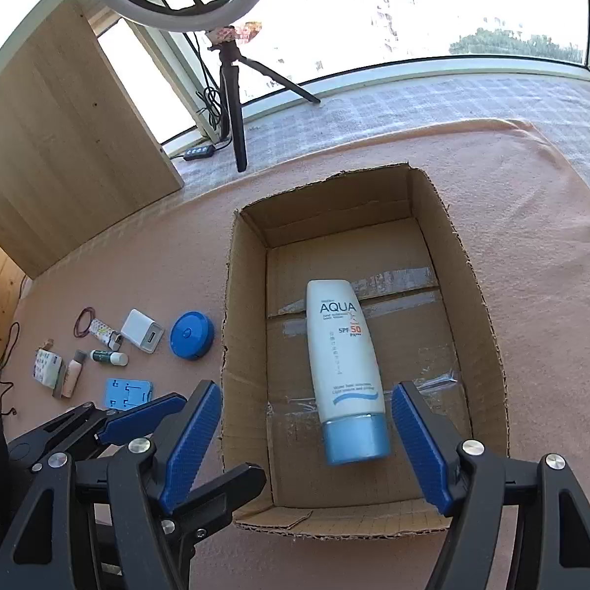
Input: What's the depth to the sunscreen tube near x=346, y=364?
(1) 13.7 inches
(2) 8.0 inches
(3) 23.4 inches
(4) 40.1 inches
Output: (2) 8.0 inches
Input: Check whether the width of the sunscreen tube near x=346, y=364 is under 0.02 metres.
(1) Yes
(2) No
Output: (2) No
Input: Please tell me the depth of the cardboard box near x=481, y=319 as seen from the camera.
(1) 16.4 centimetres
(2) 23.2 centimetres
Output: (1) 16.4 centimetres
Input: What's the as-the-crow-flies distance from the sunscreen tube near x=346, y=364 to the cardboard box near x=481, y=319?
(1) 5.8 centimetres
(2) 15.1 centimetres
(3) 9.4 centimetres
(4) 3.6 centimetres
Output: (3) 9.4 centimetres
